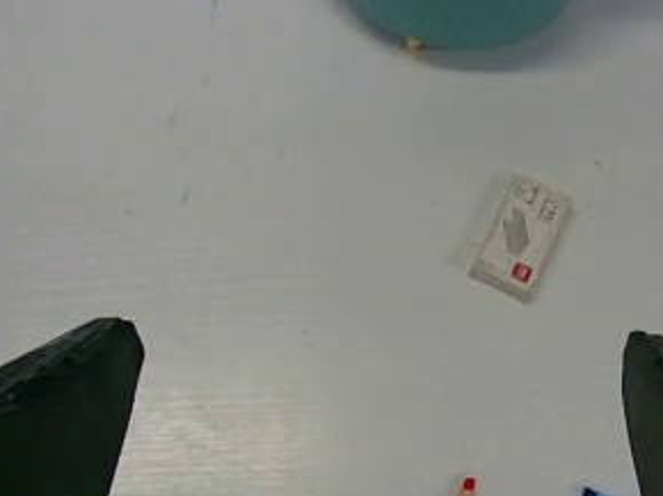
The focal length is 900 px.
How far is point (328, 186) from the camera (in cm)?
43.9
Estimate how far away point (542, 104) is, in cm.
46.7
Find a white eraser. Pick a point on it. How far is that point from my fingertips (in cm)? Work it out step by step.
Where the fingertips would meet: at (375, 346), depth ≈ 14.9 cm
White eraser: at (515, 250), depth ≈ 42.6 cm
Ahead = object depth − fingertip depth = 42.6 − 14.9 = 27.7 cm
Right of the fingertips ≈ 5.5 cm
Down from the fingertips ≈ -1.5 cm
Distance = √(ahead² + right² + down²) = √(27.7² + 5.5² + (-1.5)²) = 28.3 cm
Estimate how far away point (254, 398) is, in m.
0.405
